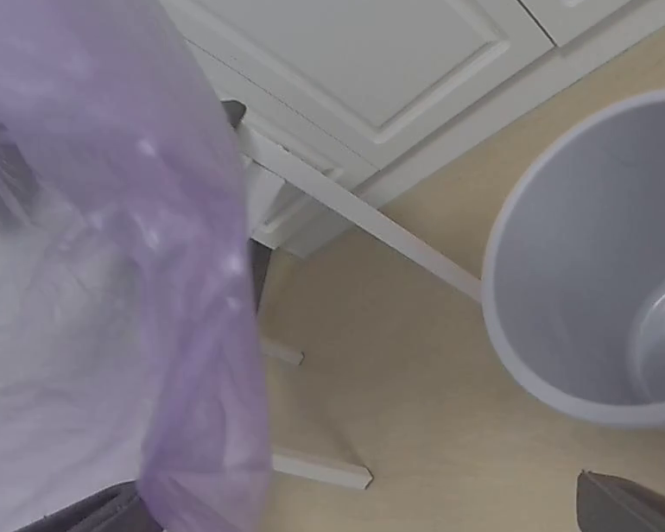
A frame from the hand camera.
Please tell me whether the spot at pixel (618, 254) or the spot at pixel (644, 148) is farther from the camera. Answer: Between the spot at pixel (618, 254) and the spot at pixel (644, 148), the greater distance from the camera belongs to the spot at pixel (618, 254).
Please tell me whether the spot at pixel (477, 353) or the spot at pixel (619, 288) is farther from the camera. Answer: Between the spot at pixel (477, 353) and the spot at pixel (619, 288), the greater distance from the camera belongs to the spot at pixel (477, 353).
Please tell me whether the spot at pixel (451, 427) or the spot at pixel (560, 302) is farther from the camera. Answer: Between the spot at pixel (451, 427) and the spot at pixel (560, 302), the greater distance from the camera belongs to the spot at pixel (451, 427).
